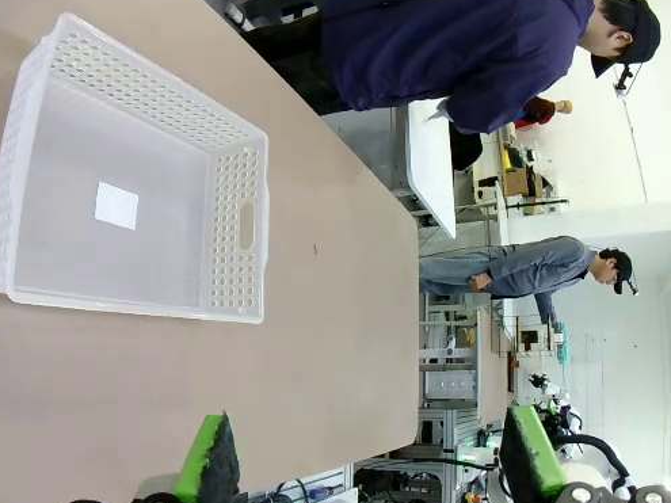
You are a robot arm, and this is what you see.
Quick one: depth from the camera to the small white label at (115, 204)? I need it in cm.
43.0 cm.
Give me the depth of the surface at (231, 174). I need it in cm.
54.5 cm.
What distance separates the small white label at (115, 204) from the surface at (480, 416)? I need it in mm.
2377 mm.
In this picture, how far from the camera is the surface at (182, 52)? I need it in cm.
52.1 cm.
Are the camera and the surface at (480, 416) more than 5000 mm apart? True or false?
False.
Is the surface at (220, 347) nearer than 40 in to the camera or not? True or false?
True.
